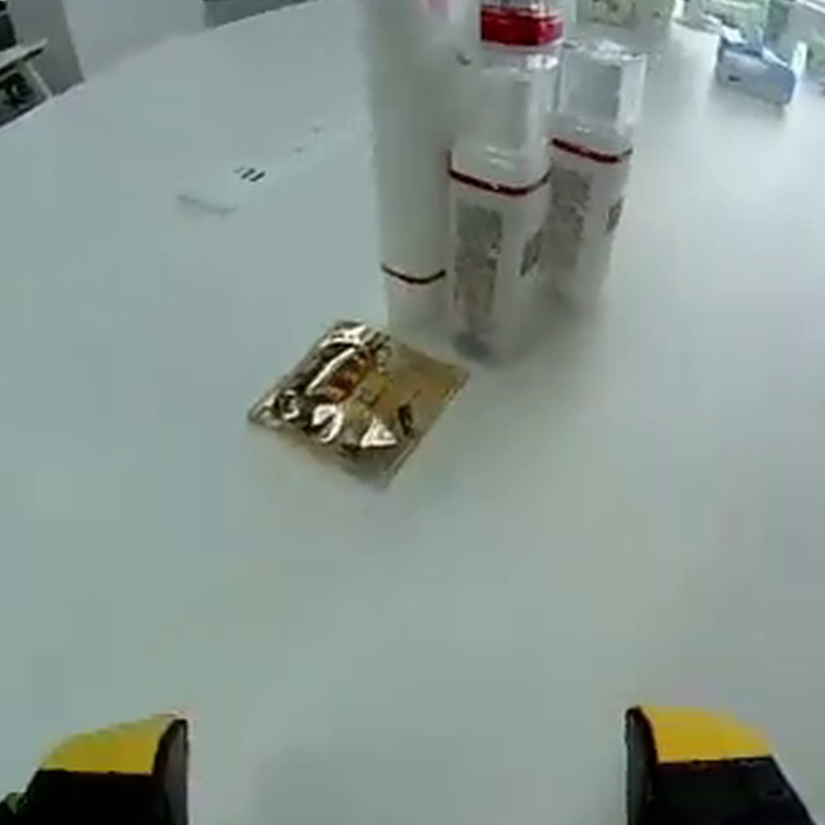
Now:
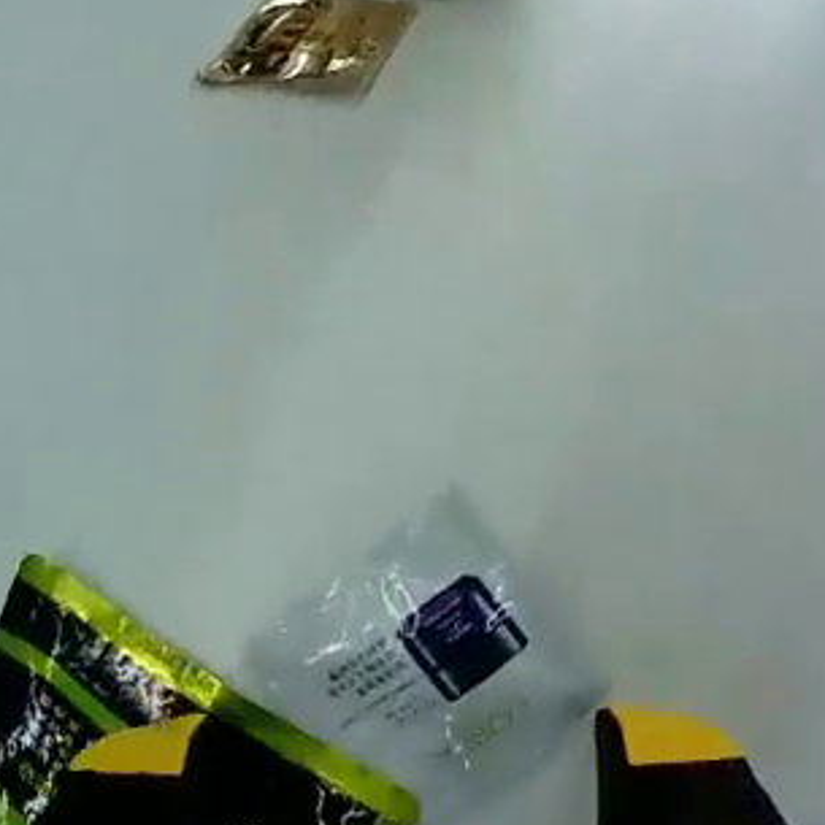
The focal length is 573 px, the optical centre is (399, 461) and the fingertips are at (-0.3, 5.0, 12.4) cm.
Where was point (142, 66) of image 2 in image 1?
[207, 368]
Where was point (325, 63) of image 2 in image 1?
[362, 435]
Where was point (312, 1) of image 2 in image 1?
[371, 345]
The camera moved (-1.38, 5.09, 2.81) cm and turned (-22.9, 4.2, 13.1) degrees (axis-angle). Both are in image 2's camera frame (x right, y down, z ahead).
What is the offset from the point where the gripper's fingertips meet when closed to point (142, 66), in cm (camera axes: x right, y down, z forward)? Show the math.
In image 1: (207, 368)
Lens distortion: too large to triangulate
Depth by eye ≈ 16.7 cm
Right of the camera ≈ -10.0 cm
Down from the camera ≈ -15.5 cm
Offset = (right, down, depth) - fingertips = (-10.0, -15.5, 16.7) - (-0.3, 5.0, 12.4) = (-9.7, -20.5, 4.3) cm
If I closed now, would that point be between the fingertips? no
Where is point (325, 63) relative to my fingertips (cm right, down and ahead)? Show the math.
In image 1: (362, 435)
Lens distortion: too large to triangulate
Depth by eye ≈ 15.9 cm
Right of the camera ≈ -2.5 cm
Down from the camera ≈ -13.5 cm
Offset = (right, down, depth) - fingertips = (-2.5, -13.5, 15.9) - (-0.3, 5.0, 12.4) = (-2.2, -18.5, 3.5) cm
If I closed now, would that point be between the fingertips? no
